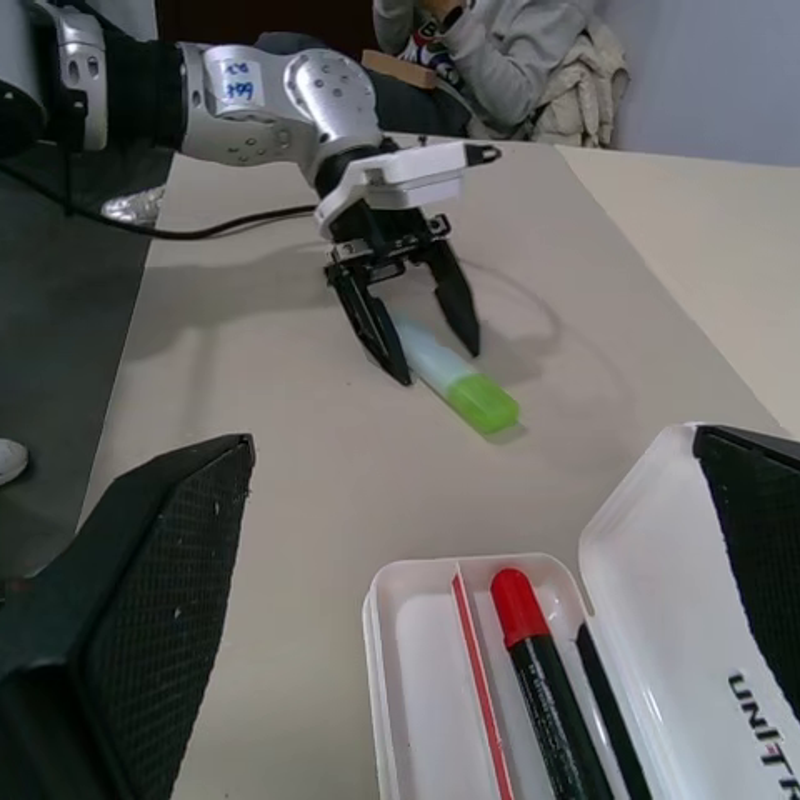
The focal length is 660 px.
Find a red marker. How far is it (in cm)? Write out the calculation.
Pixel: (574, 767)
Edges: (523, 697), (567, 681)
Size in the image = √((567 − 523)² + (697 − 681)²) = 47 px
True size ≈ 1.7 cm
Depth = focal length × true size ÷ size in the image = 660 × 1.7 ÷ 47 = 23.9 cm
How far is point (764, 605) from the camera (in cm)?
8.4
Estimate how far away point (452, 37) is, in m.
1.062
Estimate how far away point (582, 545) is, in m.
0.282
